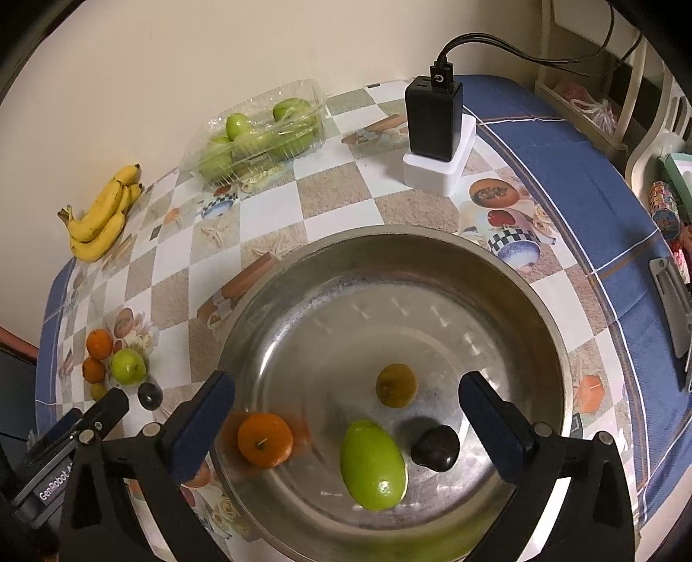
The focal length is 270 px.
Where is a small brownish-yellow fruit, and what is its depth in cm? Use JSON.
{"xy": [396, 385], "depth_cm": 14.4}
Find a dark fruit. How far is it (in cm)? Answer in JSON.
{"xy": [435, 448], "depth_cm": 12.5}
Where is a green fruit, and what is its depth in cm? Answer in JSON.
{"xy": [373, 465], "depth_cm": 12.0}
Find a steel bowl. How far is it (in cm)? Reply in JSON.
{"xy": [433, 260], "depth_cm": 17.3}
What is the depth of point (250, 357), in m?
0.181
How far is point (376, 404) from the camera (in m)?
0.164
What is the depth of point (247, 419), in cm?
15.3
